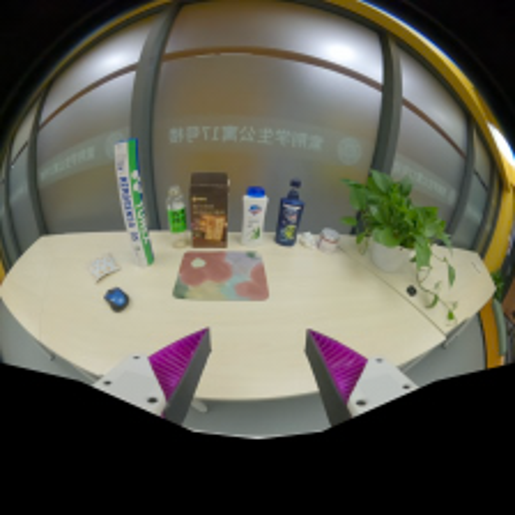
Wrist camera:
Prompt: If the white cup at (327, 240) tows the small bottle at (175, 214) behind it, which way is the pair heading in the image, right or left?
Response: Right

Prompt: With y pointing up, when moving the mouse from the potted plant at (396, 219) to the small blue mouse at (118, 297), is the vertical offset positive or negative?
Response: Negative

Prompt: Claim one: the potted plant at (396, 219) sits left of the small bottle at (175, 214). Claim two: the potted plant at (396, 219) sits right of the small bottle at (175, 214). Which claim is false, the second claim or the first claim?
Response: The first claim

Prompt: Would a line sliding down from the top of the photo reach the small bottle at (175, 214) before the small blue mouse at (118, 297)?
Response: Yes

